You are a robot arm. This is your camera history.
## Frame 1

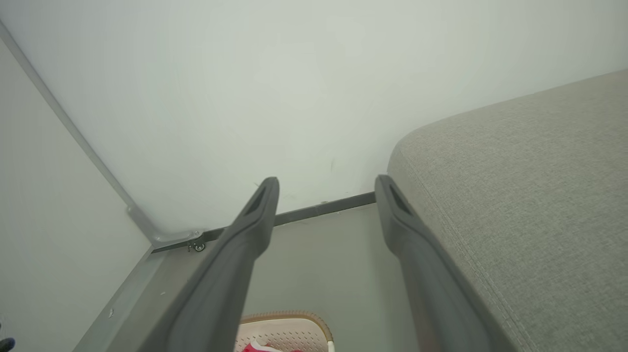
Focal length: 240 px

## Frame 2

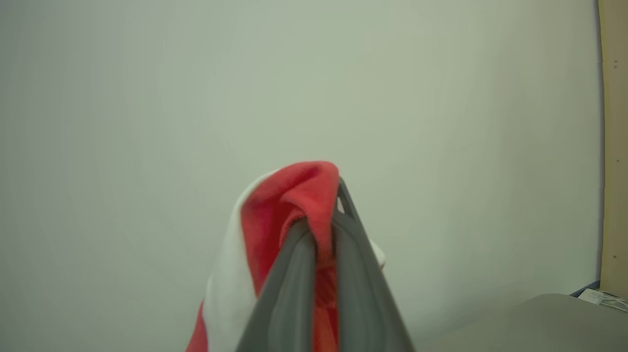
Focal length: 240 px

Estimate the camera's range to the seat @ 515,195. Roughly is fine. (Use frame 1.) I'd say 0.26 m.
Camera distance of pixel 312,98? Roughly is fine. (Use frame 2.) I'd estimate 0.68 m.
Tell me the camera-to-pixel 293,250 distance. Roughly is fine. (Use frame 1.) Around 0.83 m.
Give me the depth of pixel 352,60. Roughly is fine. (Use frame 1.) It's about 0.64 m away.
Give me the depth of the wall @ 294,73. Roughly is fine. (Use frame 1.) The wall @ 294,73 sits about 0.67 m away.
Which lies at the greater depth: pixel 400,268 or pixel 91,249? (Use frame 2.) Pixel 400,268 is further away.
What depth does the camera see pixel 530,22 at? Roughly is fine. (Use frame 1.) 0.57 m, roughly.
